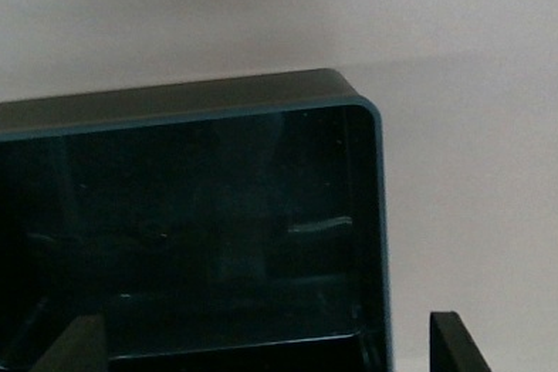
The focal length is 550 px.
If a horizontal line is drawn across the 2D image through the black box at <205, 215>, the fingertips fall below it.
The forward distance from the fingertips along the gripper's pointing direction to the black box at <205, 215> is 25.0 centimetres.
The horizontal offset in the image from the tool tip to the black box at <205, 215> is 6.2 centimetres to the left.
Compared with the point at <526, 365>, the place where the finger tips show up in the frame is higher.
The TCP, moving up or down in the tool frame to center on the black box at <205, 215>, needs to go 4.0 centimetres down.
